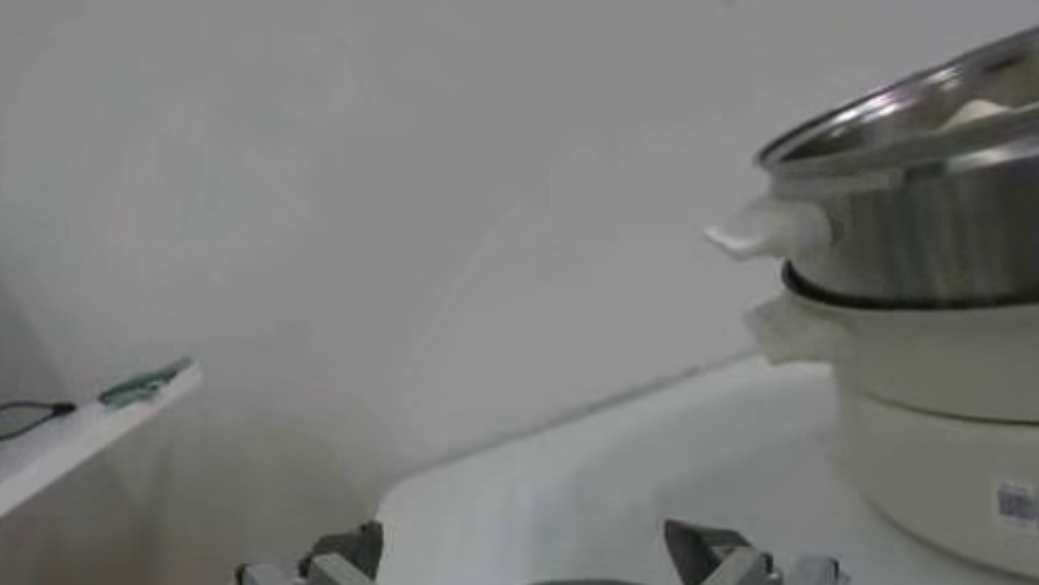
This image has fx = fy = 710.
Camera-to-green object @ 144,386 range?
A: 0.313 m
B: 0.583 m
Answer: B
